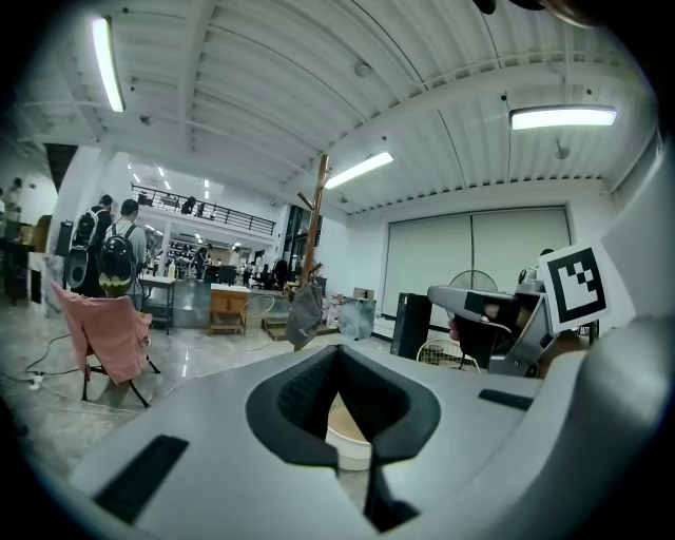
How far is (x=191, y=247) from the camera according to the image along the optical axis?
258.59 inches

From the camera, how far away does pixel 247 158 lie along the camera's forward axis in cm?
239.6

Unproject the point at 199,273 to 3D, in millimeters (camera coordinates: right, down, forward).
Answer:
(-6847, 220, 6475)

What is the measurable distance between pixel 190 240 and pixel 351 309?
344.42 inches

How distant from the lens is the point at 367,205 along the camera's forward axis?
4000mm

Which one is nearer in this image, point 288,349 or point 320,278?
point 288,349

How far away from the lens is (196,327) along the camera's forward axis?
2379mm

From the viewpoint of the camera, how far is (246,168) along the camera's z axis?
268.7 centimetres

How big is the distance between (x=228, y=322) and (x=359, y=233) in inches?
152.23

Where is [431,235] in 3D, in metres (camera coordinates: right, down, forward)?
(2.118, -0.758, 3.252)

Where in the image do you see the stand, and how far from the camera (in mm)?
(314, 216), 720 mm

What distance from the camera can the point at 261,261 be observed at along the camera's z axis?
336.29 inches

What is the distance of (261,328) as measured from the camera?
10.440 ft

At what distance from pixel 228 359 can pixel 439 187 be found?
4.682 meters

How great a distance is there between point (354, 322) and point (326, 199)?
3.121m

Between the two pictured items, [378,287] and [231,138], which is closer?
[231,138]

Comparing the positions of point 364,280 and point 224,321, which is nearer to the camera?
point 224,321

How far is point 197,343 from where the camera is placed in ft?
6.235
